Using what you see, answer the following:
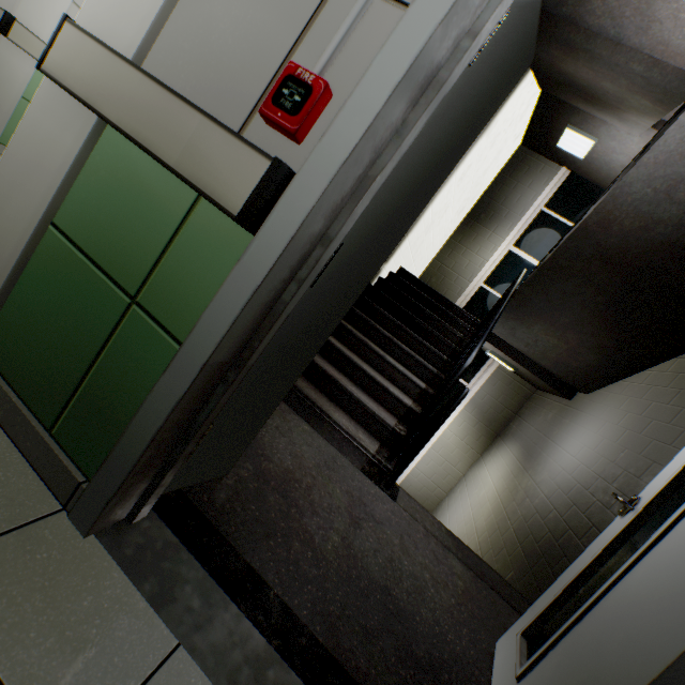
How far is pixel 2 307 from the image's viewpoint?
3.70 feet

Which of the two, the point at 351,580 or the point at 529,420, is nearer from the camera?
the point at 351,580

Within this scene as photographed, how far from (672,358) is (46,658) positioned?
4.66 m

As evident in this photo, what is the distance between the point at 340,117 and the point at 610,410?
4211 mm

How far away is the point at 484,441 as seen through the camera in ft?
21.1

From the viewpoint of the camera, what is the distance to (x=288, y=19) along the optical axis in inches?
34.9

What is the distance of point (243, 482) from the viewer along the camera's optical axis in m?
1.59

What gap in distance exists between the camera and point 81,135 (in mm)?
1026

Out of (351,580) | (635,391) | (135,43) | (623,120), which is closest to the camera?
(135,43)

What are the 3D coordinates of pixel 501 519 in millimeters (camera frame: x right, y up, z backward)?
(1878, -2093, -4047)

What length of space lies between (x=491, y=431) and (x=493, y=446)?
0.36m

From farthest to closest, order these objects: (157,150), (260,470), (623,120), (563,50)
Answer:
(623,120)
(563,50)
(260,470)
(157,150)

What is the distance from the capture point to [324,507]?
1828 mm

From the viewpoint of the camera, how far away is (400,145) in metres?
0.91

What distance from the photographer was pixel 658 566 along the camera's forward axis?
1.12 m

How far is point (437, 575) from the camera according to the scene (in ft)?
6.46

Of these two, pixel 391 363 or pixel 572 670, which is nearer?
pixel 572 670

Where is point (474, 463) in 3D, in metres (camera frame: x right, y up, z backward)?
(2.46, -2.27, -6.39)

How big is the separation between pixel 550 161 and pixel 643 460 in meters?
5.79

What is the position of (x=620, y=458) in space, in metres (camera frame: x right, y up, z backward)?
(2.41, -1.01, -2.98)

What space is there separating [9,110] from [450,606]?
5.40 meters

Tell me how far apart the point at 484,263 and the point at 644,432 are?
4.29 meters

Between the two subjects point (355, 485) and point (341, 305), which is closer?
point (341, 305)
